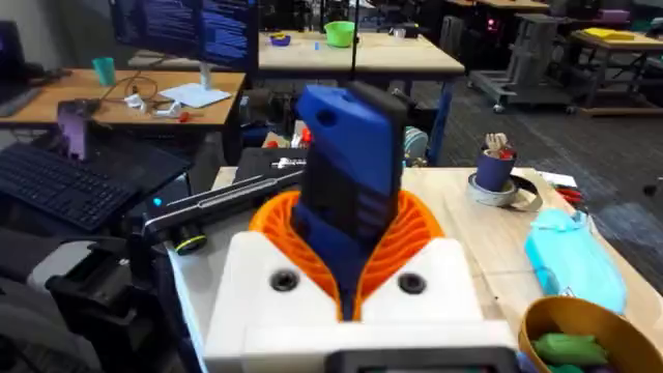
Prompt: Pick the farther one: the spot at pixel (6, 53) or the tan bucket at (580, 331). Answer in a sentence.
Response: The spot at pixel (6, 53) is deeper.

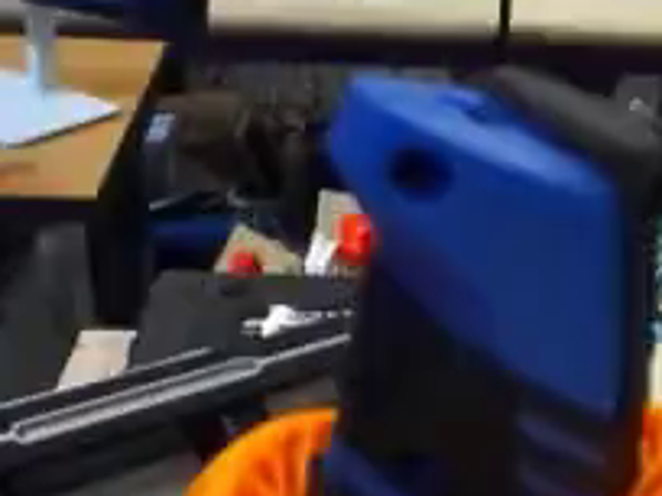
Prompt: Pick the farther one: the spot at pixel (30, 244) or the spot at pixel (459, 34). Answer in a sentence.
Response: The spot at pixel (459, 34) is deeper.

